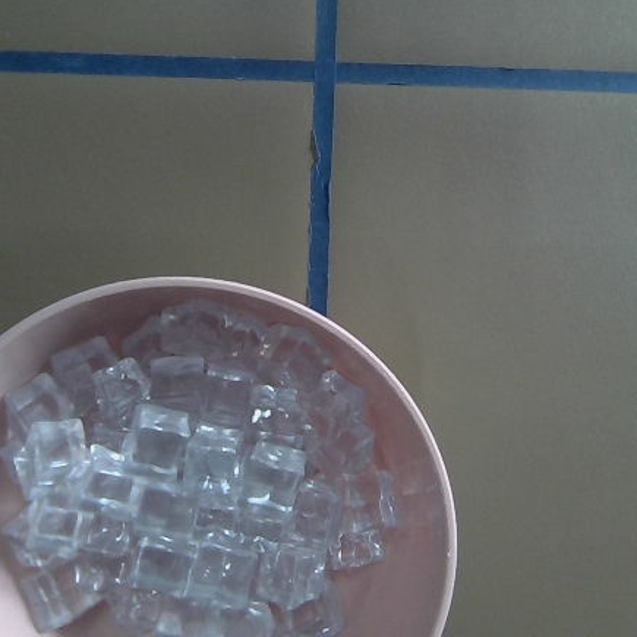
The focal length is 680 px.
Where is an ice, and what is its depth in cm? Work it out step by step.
Location: (155, 442)
Endpoints: (148, 466), (166, 409)
Size in the image = sqrt((166 - 148)**2 + (466 - 409)**2) = 60 px
Real size ~ 2.4 cm
Distance = focal length * real size / size in the image = 680 * 2.4 / 60 = 27.2 cm
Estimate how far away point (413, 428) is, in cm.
25.5
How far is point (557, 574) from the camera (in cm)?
35.4
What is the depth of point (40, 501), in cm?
26.8
